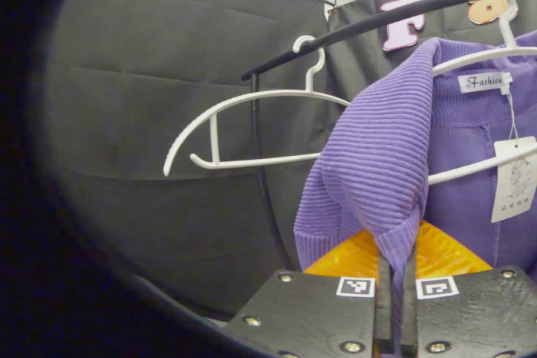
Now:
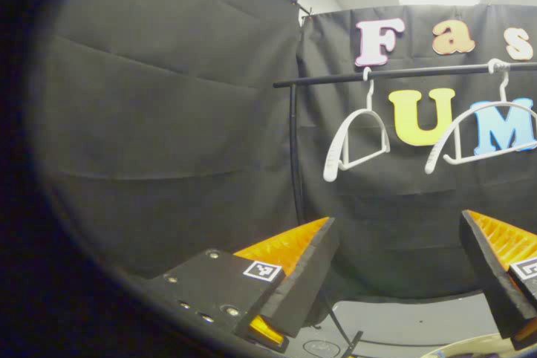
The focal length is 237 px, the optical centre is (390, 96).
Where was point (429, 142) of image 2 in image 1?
hidden
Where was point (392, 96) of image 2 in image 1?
hidden
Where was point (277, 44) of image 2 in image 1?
hidden
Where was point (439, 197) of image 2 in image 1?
hidden
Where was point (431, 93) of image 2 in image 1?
hidden
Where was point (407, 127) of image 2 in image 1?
hidden
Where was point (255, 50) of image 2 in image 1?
[273, 50]
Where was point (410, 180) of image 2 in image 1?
hidden
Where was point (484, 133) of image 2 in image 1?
out of view
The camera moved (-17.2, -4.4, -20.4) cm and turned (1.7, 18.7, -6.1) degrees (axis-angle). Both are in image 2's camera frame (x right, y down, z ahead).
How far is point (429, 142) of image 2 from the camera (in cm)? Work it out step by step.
Match in image 1: hidden, so can't triangulate
Depth by eye ≈ 108.2 cm
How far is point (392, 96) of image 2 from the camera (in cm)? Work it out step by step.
Match in image 1: hidden, so can't triangulate
Depth by eye ≈ 117.5 cm
